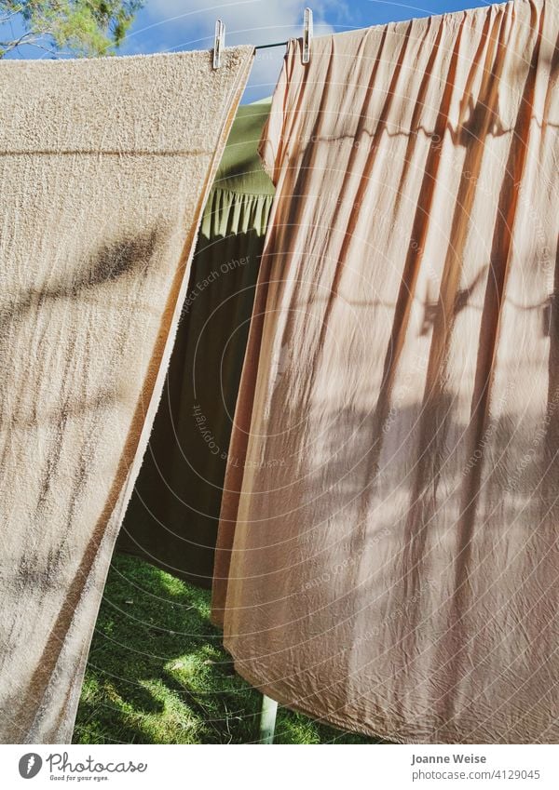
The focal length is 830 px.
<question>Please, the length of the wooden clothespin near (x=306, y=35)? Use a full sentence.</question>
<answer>The actual length of the wooden clothespin near (x=306, y=35) is close to 7.5 cm.</answer>
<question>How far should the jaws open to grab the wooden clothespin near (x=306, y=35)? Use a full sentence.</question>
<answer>To grasp the wooden clothespin near (x=306, y=35), the gripper must open about 1.2 cm.</answer>
